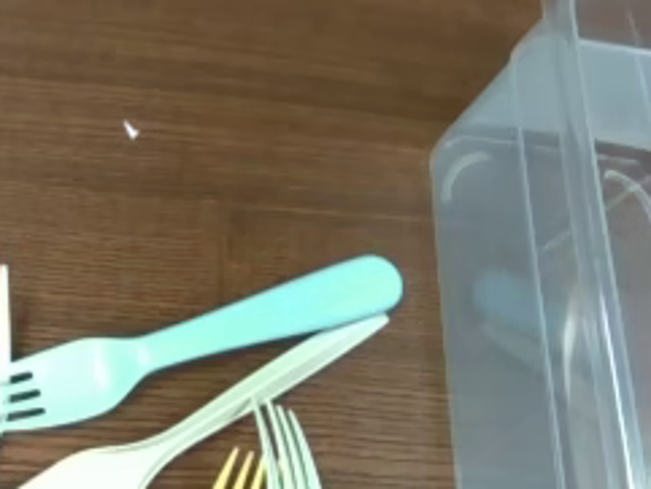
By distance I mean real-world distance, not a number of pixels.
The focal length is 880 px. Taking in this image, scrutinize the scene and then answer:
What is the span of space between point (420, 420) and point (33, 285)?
143mm

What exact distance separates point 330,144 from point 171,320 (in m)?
0.10

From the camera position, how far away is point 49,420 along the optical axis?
264 millimetres

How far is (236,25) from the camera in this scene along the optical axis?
0.35 m

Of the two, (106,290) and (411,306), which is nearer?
(106,290)

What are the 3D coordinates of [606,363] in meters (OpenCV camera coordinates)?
(0.073, 0.032, 0.243)

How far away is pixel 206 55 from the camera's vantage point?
13.44 inches

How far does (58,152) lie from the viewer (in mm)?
304

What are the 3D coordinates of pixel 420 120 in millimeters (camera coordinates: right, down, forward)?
(36, -50, 365)

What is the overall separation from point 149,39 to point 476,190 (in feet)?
0.44

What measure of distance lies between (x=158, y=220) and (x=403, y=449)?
0.12 metres

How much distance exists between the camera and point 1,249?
283 mm

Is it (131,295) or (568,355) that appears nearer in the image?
(568,355)

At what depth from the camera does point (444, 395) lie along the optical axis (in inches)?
12.70

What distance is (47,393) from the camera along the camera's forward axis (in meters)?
0.27

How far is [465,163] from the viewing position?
1.085 feet

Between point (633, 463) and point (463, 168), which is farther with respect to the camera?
point (463, 168)
